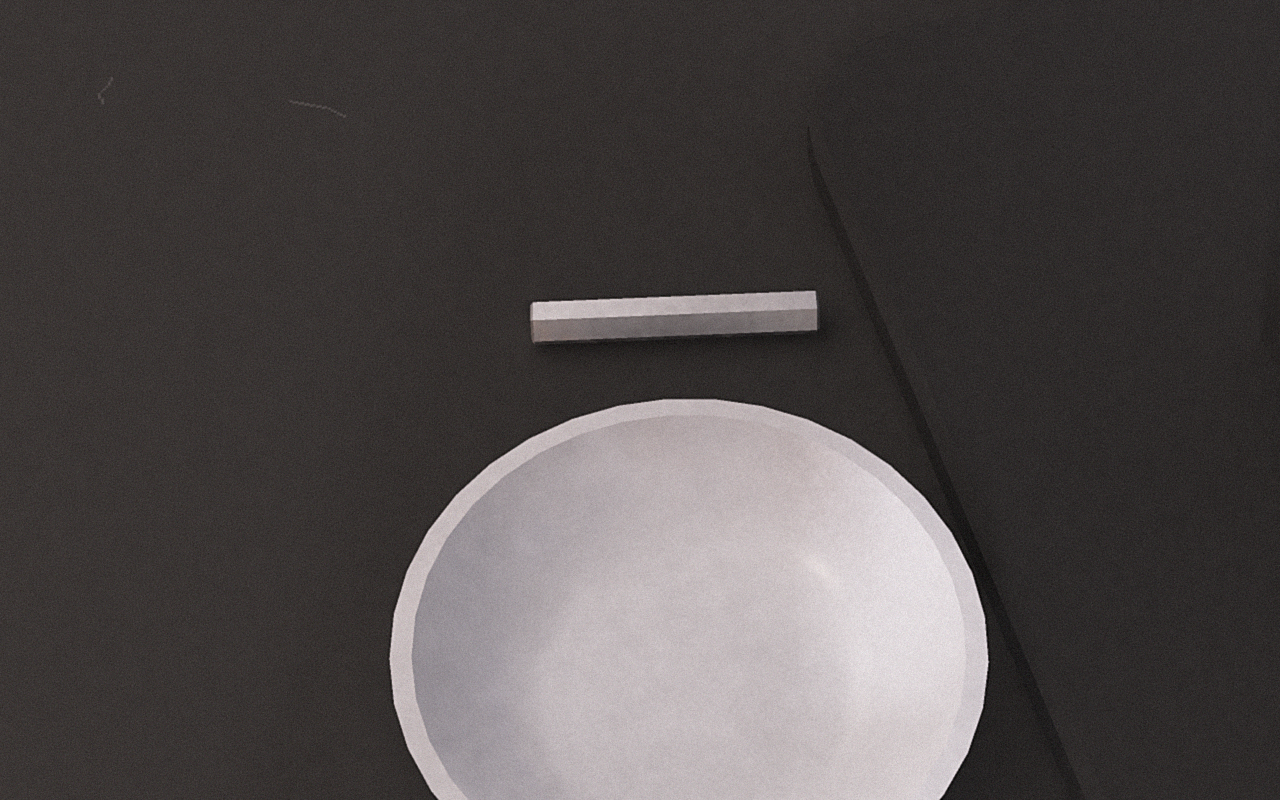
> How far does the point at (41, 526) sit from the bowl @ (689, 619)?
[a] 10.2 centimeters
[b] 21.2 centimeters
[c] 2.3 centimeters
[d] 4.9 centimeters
a
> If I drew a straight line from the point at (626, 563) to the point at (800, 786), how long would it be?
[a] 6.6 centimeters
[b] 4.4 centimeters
b
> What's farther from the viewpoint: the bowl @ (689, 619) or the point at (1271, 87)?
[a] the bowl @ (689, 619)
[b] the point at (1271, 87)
b
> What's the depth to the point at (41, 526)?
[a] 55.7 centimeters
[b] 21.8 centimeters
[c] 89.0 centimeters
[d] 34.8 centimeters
d
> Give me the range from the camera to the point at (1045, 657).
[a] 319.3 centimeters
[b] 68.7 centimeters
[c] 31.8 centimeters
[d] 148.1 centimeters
c
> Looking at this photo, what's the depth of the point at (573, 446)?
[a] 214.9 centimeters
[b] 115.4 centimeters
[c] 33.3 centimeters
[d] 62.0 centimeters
c
